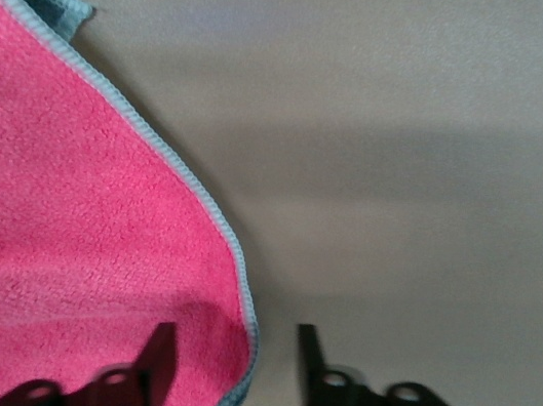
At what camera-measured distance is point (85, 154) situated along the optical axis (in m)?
0.151

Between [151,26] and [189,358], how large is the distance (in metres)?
0.137

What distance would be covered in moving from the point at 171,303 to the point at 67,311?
0.147 feet

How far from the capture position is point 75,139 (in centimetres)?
14.8

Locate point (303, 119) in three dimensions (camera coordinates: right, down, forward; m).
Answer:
(0.013, -0.033, 0.157)

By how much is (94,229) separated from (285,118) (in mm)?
90

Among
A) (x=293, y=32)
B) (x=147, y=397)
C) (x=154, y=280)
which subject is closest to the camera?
(x=147, y=397)

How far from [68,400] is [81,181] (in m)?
0.079

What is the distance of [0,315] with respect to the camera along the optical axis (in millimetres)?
165

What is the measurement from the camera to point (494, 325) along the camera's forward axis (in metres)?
0.193

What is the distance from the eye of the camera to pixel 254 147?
0.159m

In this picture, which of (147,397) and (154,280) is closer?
(147,397)

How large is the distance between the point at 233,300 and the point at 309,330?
0.034m

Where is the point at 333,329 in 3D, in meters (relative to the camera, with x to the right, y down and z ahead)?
(0.029, 0.059, 0.186)

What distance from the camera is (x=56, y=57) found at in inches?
5.24

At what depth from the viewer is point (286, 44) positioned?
14.9 cm

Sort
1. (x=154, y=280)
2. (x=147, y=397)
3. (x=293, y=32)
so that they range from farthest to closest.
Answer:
(x=154, y=280)
(x=293, y=32)
(x=147, y=397)

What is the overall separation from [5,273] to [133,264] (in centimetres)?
5.2

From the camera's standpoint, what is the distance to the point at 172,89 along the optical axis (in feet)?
0.492

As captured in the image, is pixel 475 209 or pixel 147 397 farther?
pixel 475 209

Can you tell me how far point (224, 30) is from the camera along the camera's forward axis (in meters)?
0.145

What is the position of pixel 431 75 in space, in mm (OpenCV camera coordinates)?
(63, -50, 156)

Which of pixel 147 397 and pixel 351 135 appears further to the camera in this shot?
pixel 351 135
